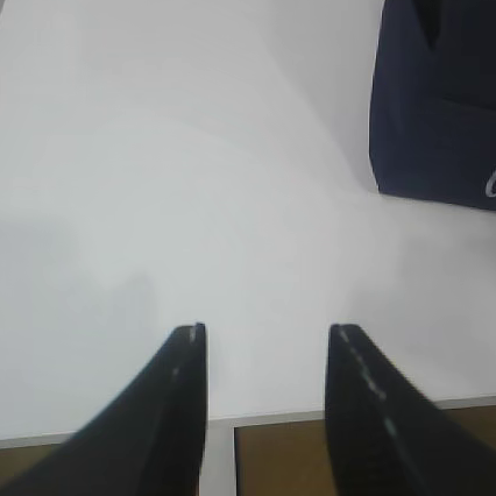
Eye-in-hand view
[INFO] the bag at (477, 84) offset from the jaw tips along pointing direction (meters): 0.227
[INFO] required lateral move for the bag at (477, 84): right
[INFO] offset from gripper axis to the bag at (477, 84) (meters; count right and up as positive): (0.120, 0.025)
